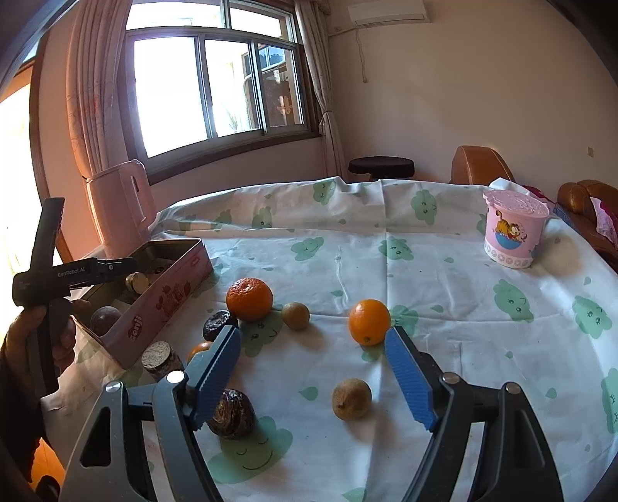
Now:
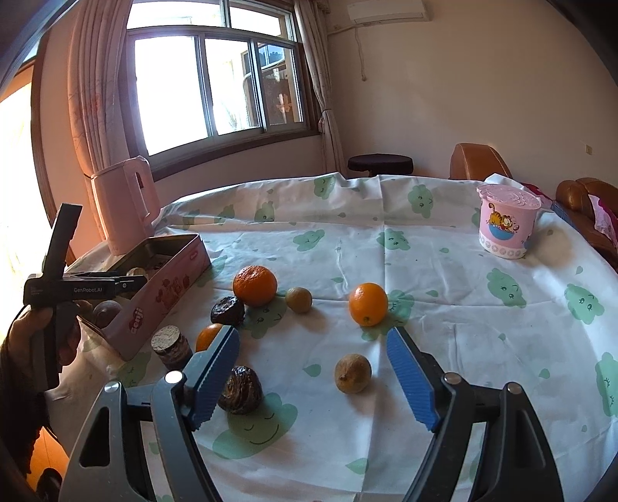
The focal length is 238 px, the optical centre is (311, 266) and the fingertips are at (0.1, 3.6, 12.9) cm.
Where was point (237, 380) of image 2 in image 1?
[228, 406]
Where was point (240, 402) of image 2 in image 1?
[231, 429]
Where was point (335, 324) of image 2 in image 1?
[333, 343]
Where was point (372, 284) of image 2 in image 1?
[374, 300]
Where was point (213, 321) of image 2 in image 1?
[205, 338]
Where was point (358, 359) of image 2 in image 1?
[358, 385]
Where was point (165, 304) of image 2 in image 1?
[165, 311]
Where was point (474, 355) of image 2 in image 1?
[480, 375]
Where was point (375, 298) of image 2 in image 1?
[377, 316]
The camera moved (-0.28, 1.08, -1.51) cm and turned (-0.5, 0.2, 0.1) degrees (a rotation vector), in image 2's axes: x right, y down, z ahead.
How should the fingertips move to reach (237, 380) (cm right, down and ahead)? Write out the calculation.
Match in image 1: (228, 406)
Lens distortion: too large to triangulate
Depth by eye ≈ 14.1 cm
Right of the camera ≈ -5.0 cm
Down from the camera ≈ 7.7 cm
From the fingertips = (right, down, depth) - fingertips = (-5.0, 7.7, 14.1) - (0.1, 3.6, 12.9) = (-5.1, 4.1, 1.2) cm
Between the fingers? no
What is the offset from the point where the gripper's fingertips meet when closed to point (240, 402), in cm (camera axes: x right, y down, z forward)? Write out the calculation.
Match in image 1: (231, 429)
Lens distortion: too large to triangulate
Depth by eye ≈ 13.1 cm
Right of the camera ≈ -4.7 cm
Down from the camera ≈ 8.9 cm
From the fingertips = (right, down, depth) - fingertips = (-4.7, 8.9, 13.1) - (0.1, 3.6, 12.9) = (-4.8, 5.3, 0.2) cm
Between the fingers? no
